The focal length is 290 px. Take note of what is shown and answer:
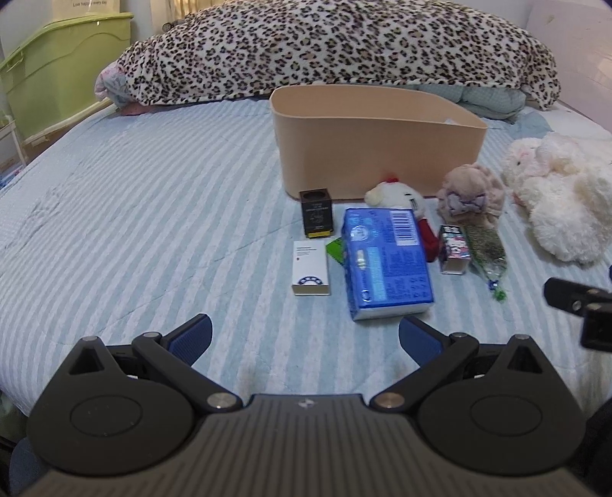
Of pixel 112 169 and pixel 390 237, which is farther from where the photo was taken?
pixel 112 169

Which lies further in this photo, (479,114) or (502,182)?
(479,114)

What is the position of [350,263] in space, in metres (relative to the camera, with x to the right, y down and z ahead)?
(0.035, 0.012, 0.227)

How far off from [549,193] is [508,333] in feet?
0.701

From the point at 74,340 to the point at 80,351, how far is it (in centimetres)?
20.7

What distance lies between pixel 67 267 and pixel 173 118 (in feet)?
1.798

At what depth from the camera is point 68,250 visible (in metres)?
0.290

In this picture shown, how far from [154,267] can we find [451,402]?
29.3 cm

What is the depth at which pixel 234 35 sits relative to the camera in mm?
622

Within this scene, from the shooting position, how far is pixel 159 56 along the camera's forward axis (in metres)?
0.638

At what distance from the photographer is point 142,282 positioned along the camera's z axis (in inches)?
10.10

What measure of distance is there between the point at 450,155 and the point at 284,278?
0.255 meters

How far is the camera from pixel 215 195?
1.199ft

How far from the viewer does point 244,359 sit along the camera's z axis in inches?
8.03

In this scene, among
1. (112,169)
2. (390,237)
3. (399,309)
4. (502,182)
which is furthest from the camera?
(112,169)

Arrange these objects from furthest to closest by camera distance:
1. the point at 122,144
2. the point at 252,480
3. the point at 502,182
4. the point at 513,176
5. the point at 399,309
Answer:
the point at 122,144, the point at 502,182, the point at 513,176, the point at 399,309, the point at 252,480

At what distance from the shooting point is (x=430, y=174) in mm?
334

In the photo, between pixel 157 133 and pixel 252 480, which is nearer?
pixel 252 480

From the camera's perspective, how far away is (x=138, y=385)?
5.8cm

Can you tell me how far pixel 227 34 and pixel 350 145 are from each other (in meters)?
0.659

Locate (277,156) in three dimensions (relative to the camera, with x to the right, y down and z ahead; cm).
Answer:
(-4.7, -15.1, 44.6)

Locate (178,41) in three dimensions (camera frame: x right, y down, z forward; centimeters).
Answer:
(-39.7, -63.7, 63.8)

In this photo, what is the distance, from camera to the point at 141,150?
1.647 ft
